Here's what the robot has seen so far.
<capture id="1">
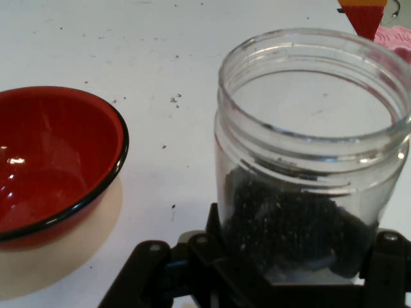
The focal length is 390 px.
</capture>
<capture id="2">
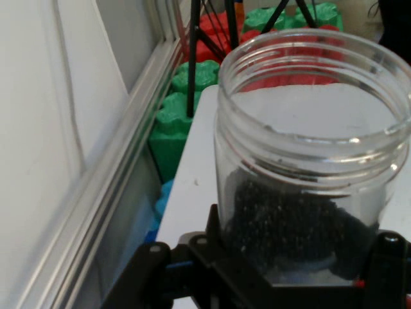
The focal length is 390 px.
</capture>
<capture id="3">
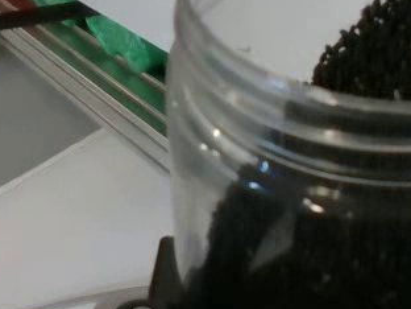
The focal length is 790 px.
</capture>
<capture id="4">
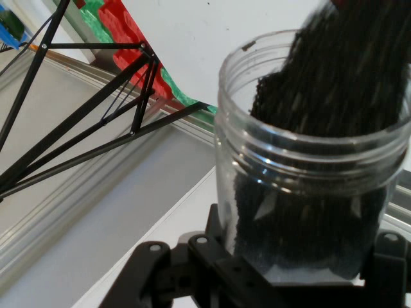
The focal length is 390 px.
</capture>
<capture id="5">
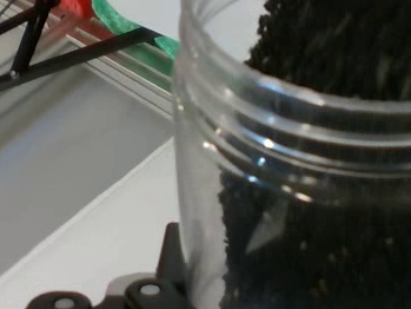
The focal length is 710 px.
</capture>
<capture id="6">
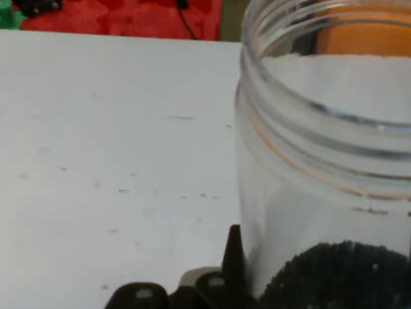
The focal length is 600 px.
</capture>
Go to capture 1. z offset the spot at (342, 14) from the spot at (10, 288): 0.310 m
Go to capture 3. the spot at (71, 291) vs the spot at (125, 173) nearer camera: The spot at (71, 291)
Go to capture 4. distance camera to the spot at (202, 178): 0.884 m
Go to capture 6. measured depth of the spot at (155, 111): 0.643 m
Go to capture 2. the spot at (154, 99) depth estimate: 0.914 m
